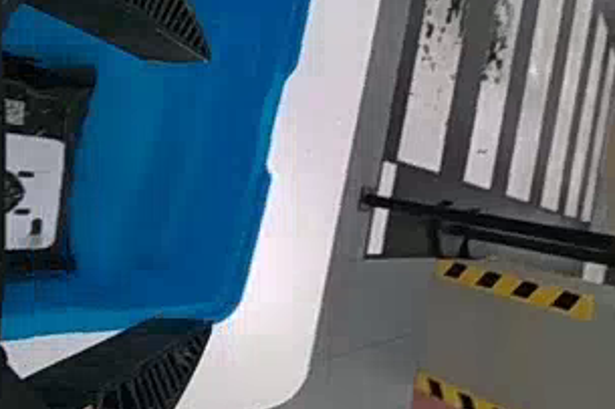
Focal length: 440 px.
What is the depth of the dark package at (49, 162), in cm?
27.8
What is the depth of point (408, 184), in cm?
202.2
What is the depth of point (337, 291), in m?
1.71
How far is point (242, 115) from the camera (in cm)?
34.8
